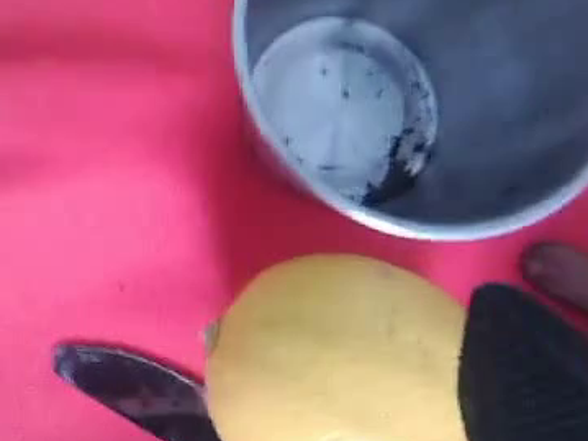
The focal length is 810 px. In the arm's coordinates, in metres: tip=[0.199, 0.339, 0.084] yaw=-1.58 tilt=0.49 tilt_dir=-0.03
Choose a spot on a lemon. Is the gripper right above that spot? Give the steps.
Lemon: at (339, 386)
Where the gripper would land: (198, 291)
Error right in the image ≈ 0.027 m
Error up in the image ≈ -0.015 m
Image right, in the arm's axes = (cos(yaw), sin(yaw)) = (cos(-1.58), sin(-1.58)) = (-0.009, -1.000)
Image up, in the arm's axes = (-sin(yaw), cos(yaw)) = (1.000, -0.009)
Move = error right · image right + error up · image up = 0.027 · (-0.009, -1.000) + (-0.015) · (1.000, -0.009) = (-0.015, -0.027) m
New position = tip + move = (0.199, 0.339) + (-0.015, -0.027) = (0.184, 0.312) m
Length of the move = √((-0.015)² + (-0.027)²) = 0.031 m
Lined up (within 0.02 m)? 0.031 ≥ 0.02, so no
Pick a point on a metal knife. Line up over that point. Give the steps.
Metal knife: at (135, 386)
Where the gripper would land: (198, 291)
Error right in the image ≈ -0.016 m
Error up in the image ≈ -0.024 m
Image right, in the arm's axes = (cos(yaw), sin(yaw)) = (cos(-1.58), sin(-1.58)) = (-0.009, -1.000)
Image up, in the arm's axes = (-sin(yaw), cos(yaw)) = (1.000, -0.009)
Move = error right · image right + error up · image up = -0.016 · (-0.009, -1.000) + (-0.024) · (1.000, -0.009) = (-0.024, 0.016) m
New position = tip + move = (0.199, 0.339) + (-0.024, 0.016) = (0.175, 0.355) m
Length of the move = √((-0.024)² + 0.016²) = 0.029 m
Lined up already (within 0.02 m)? 0.029 ≥ 0.02, so no
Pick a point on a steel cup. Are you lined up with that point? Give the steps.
Steel cup: at (438, 33)
Where the gripper would land: (198, 291)
Error right in the image ≈ 0.062 m
Error up in the image ≈ 0.070 m
Image right, in the arm's axes = (cos(yaw), sin(yaw)) = (cos(-1.58), sin(-1.58)) = (-0.009, -1.000)
Image up, in the arm's axes = (-sin(yaw), cos(yaw)) = (1.000, -0.009)
Move = error right · image right + error up · image up = 0.062 · (-0.009, -1.000) + 0.070 · (1.000, -0.009) = (0.069, -0.063) m
New position = tip + move = (0.199, 0.339) + (0.069, -0.063) = (0.268, 0.276) m
Length of the move = √(0.069² + (-0.063)²) = 0.093 m
Lined up (within 0.02 m)? 0.093 ≥ 0.02, so no
